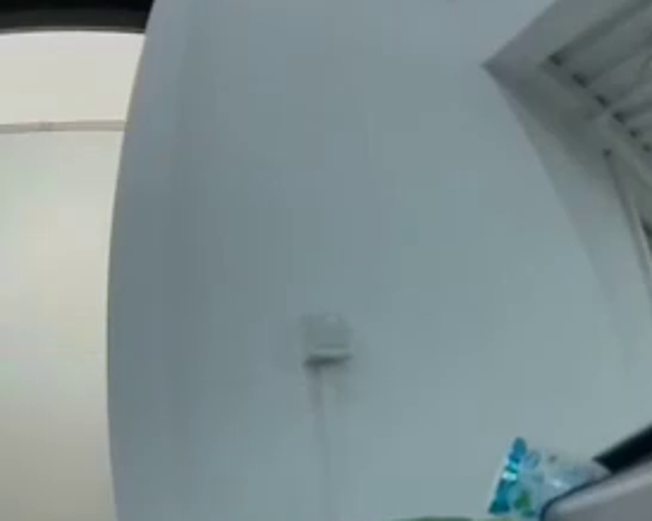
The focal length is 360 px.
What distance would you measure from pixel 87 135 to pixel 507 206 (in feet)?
4.09

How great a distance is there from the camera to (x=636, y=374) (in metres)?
1.22

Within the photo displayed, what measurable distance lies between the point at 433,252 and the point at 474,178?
13.98 inches

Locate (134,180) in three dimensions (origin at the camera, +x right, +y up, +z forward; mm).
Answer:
(-319, 150, 598)

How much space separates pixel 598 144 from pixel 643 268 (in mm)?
768

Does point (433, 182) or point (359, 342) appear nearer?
point (359, 342)

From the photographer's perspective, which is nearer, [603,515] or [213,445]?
[603,515]

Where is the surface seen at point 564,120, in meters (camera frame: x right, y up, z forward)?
(1.207, 0.801, 1.737)

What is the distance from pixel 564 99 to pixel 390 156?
1.35m

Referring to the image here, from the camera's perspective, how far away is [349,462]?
0.56 m

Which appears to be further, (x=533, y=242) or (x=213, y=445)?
(x=533, y=242)

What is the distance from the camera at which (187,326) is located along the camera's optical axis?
1.792 ft

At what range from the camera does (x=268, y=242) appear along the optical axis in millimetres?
673

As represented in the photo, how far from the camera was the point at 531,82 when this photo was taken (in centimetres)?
152.5

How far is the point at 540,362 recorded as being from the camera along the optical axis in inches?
35.28

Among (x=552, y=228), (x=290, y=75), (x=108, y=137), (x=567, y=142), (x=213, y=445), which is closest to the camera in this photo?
(x=213, y=445)

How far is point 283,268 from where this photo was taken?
664mm

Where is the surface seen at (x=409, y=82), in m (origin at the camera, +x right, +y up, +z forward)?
(0.246, 0.553, 1.111)

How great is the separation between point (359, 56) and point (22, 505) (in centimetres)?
142.2

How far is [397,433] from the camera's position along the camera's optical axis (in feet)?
2.04

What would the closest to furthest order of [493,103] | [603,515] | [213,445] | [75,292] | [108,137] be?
1. [603,515]
2. [213,445]
3. [75,292]
4. [108,137]
5. [493,103]

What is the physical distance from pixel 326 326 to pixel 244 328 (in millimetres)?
143

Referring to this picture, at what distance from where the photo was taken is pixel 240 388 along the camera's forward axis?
21.20 inches
